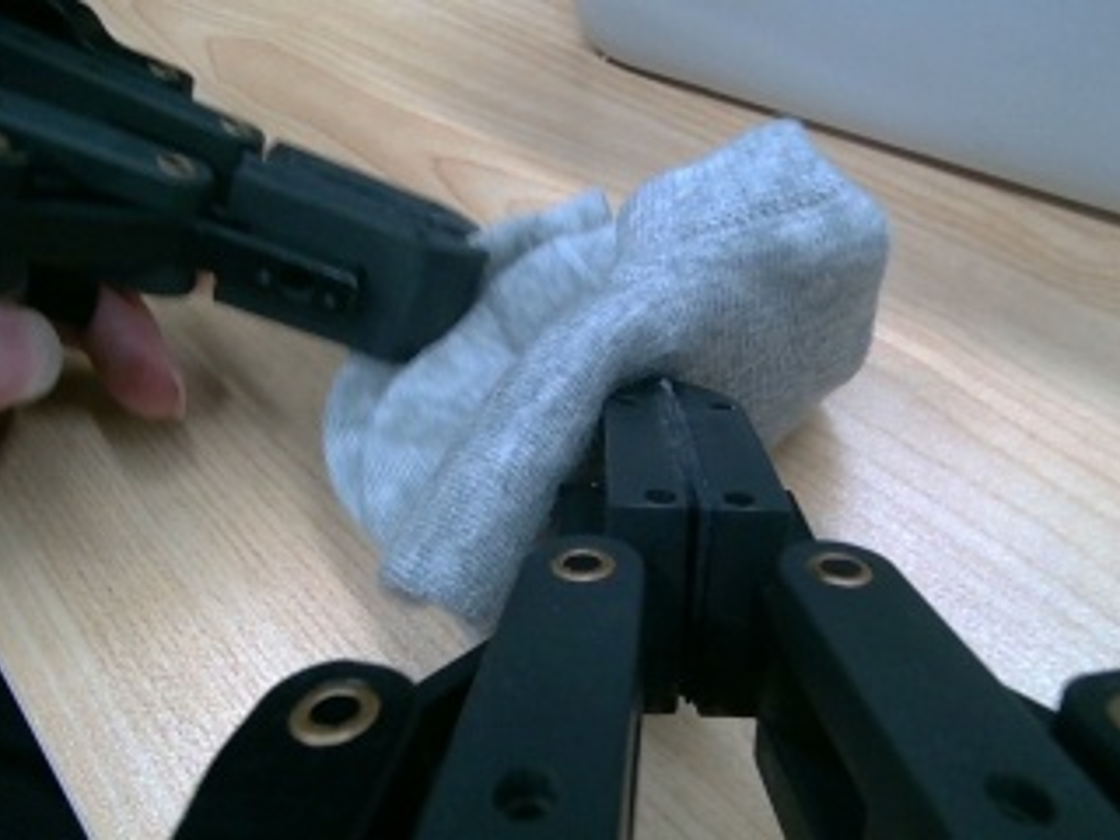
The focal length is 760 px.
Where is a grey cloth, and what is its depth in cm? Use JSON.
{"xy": [712, 288], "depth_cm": 9.2}
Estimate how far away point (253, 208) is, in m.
0.104
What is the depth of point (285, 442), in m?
0.154
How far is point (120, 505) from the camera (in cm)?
15.1
